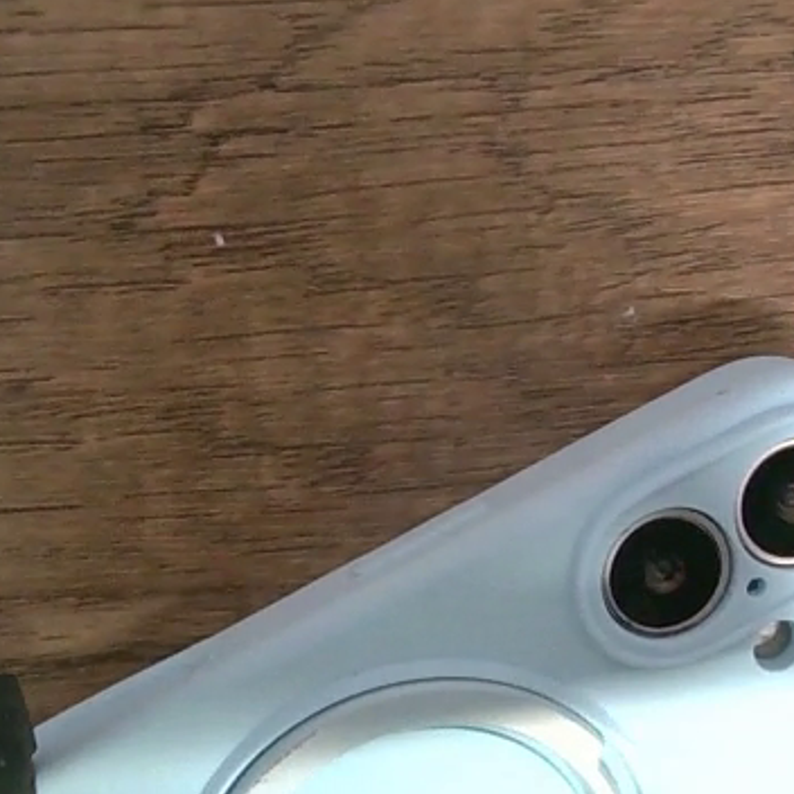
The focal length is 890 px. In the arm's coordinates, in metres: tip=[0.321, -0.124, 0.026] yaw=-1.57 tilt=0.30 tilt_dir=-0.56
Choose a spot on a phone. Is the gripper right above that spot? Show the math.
Phone: at (553, 718)
Going straight down, the gripper lands at: (432, 699)
Error right in the image ≈ 0.015 m
Error up in the image ≈ -0.004 m
Image right, in the arm's axes = (cos(yaw), sin(yaw)) = (cos(-1.57), sin(-1.57)) = (0.001, -1.000)
Image up, in the arm's axes = (-sin(yaw), cos(yaw)) = (1.000, 0.001)
Move = error right * image right + error up * image up = 0.015 * (0.001, -1.000) + (-0.004) * (1.000, 0.001) = (-0.004, -0.015) m
Goal = tip + move = (0.321, -0.124) + (-0.004, -0.015) = (0.317, -0.139) m
Length of the move = sqrt((-0.004)^2 + (-0.015)^2) = 0.016 m
Lined up (within 0.02 m)? 0.016 < 0.02, so yes
